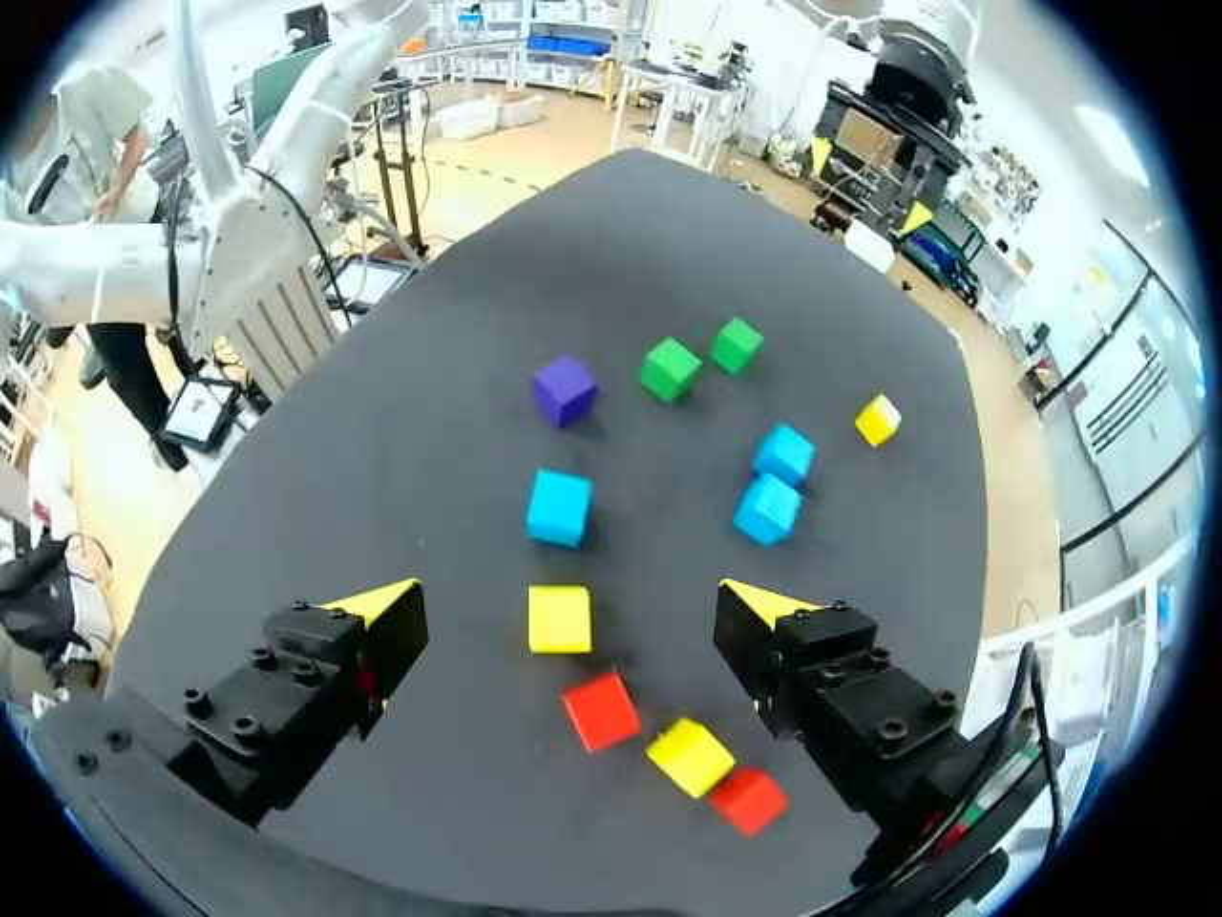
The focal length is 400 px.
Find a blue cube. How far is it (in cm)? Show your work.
Location: (562, 495)
Endpoints: (551, 543), (566, 474)
Span in pixels = √((566 − 551)² + (543 − 474)²) = 71 px
Physical span ≈ 3.9 cm
Distance from the camera = focal length × physical span / span in pixels = 400 × 3.9 / 71 = 22.0 cm
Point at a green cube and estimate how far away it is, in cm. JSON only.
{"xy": [669, 373], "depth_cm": 27.0}
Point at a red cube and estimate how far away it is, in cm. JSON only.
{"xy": [600, 707], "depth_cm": 16.4}
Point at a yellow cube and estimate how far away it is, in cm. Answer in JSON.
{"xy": [690, 753], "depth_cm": 15.5}
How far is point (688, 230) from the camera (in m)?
0.422
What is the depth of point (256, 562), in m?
0.190
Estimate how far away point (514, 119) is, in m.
2.304
